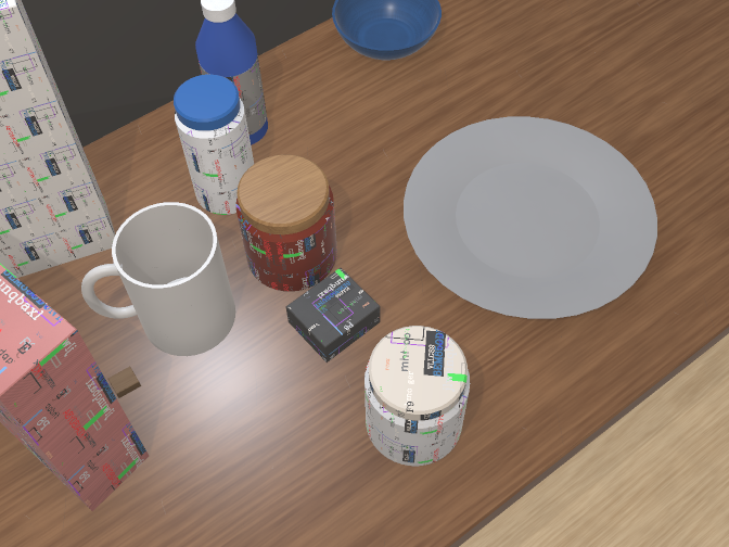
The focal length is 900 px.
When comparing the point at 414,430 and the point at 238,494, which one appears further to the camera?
the point at 238,494

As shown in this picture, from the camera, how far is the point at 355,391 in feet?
2.544

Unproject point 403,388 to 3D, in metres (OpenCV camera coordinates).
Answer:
(0.029, 0.085, 0.664)

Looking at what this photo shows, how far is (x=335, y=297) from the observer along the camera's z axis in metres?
0.793

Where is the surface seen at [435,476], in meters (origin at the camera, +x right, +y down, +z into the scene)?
(0.058, 0.166, 0.733)

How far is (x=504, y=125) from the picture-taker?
0.919m

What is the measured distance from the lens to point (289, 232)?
29.68 inches

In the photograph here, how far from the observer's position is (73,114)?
47.23 inches

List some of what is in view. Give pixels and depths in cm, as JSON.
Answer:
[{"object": "jar", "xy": [213, 139], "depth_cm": 78.3}, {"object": "box", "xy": [7, 350], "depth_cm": 55.8}, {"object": "bottle", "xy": [233, 60], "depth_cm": 83.1}, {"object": "mug", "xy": [168, 258], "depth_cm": 80.7}]

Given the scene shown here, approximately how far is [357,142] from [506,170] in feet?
0.510

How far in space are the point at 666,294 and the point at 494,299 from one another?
0.161m

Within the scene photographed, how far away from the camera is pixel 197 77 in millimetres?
794

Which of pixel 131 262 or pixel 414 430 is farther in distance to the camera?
pixel 131 262

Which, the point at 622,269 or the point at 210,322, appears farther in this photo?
the point at 622,269

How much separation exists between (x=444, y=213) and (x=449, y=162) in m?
0.061

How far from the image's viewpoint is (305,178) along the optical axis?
771 mm

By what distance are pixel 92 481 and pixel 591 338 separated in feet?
1.440

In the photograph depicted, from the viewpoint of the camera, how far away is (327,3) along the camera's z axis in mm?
1360
